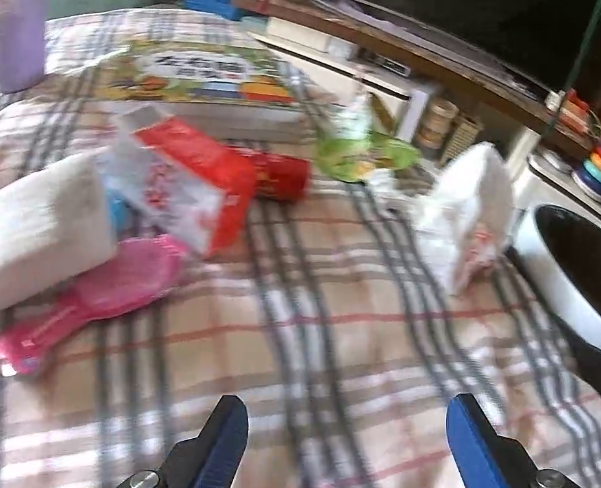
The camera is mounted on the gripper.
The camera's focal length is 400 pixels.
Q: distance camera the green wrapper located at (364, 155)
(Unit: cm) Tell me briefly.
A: About 28.2 centimeters from the camera.
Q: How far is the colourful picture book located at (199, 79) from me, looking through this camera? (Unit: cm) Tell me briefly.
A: Close to 31.0 centimeters.
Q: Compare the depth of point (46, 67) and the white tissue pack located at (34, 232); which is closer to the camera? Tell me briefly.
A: Closer: the white tissue pack located at (34, 232)
